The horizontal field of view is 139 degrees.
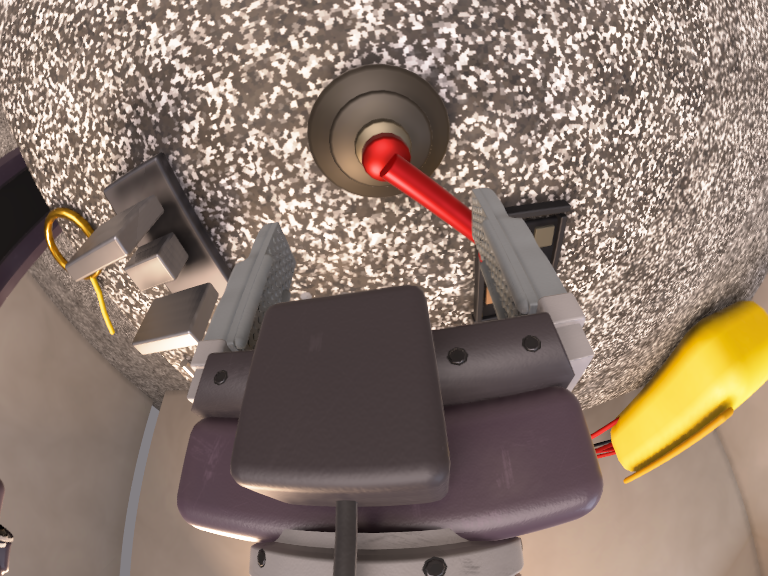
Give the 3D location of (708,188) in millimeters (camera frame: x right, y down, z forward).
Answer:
(445, -136, 255)

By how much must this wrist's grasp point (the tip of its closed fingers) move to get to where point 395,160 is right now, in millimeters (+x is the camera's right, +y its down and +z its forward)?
(9, -35, -1)

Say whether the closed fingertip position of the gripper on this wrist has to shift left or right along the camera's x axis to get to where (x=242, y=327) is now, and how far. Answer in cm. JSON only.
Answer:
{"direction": "left", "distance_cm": 4.6}

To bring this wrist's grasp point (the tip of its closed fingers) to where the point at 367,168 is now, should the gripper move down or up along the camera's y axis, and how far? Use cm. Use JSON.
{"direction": "up", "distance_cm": 3.6}

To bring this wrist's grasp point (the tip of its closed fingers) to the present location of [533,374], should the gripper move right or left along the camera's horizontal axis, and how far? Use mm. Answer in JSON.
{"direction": "right", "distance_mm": 36}

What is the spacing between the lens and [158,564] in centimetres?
97.5

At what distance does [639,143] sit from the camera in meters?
0.22

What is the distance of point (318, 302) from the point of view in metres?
0.06

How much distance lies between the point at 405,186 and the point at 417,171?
11 millimetres

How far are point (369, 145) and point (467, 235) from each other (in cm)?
8.0

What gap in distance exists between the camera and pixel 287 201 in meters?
0.25

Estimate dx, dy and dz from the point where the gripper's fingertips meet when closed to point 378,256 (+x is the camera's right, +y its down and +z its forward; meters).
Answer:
(-0.002, 0.001, 0.146)

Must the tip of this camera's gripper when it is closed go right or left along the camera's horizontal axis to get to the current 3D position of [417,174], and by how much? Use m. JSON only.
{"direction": "right", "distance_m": 0.021}

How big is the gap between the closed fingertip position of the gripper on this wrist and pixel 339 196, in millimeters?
115

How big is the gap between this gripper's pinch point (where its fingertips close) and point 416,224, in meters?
0.13

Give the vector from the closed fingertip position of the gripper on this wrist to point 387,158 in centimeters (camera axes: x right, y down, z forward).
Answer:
(0.5, -3.9, 0.7)

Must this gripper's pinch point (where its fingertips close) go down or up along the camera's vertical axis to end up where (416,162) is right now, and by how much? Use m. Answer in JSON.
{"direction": "up", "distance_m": 0.055}

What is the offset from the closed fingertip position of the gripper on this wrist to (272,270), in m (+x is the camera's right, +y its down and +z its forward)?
(-0.047, 0.023, -0.018)

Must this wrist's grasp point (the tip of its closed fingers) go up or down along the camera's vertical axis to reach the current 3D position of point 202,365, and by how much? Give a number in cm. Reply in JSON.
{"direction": "down", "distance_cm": 5.6}

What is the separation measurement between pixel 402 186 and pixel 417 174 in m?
0.01
